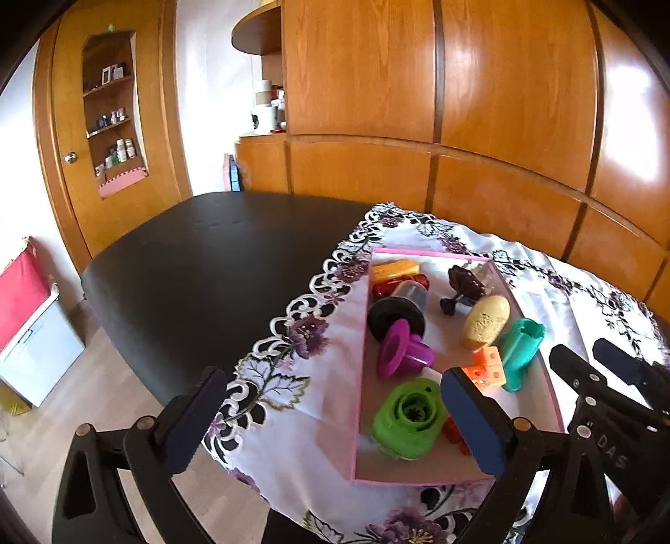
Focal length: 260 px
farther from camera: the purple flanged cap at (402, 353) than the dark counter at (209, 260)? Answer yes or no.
No.
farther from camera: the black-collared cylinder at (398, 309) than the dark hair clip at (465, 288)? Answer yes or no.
No.
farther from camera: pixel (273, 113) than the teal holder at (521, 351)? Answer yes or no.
Yes.
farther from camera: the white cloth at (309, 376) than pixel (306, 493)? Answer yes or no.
Yes.
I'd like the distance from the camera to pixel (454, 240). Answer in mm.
Approximately 421 millimeters.
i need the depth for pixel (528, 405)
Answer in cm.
Approximately 17.7 centimeters.
